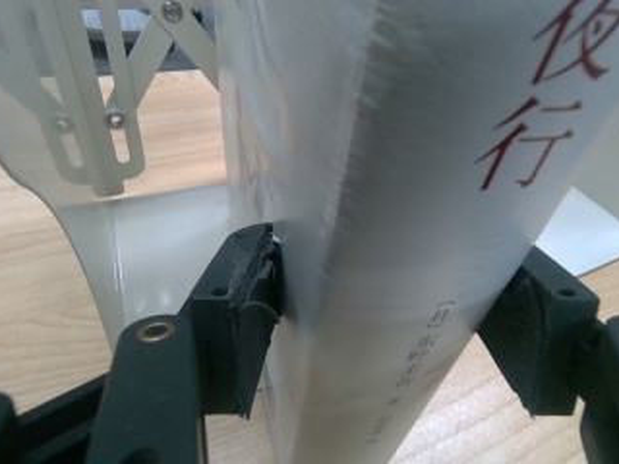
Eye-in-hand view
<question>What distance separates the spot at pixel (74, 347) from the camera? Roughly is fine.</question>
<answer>Roughly 18 centimeters.</answer>
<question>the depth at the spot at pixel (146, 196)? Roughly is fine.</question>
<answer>Roughly 25 centimeters.</answer>
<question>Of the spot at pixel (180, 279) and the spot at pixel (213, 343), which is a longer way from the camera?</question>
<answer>The spot at pixel (180, 279).</answer>
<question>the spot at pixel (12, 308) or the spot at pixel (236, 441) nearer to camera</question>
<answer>The spot at pixel (236, 441).</answer>
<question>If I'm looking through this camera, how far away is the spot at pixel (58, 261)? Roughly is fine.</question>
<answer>Roughly 21 centimeters.</answer>
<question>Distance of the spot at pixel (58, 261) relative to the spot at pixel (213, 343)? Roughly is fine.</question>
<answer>Roughly 18 centimeters.</answer>
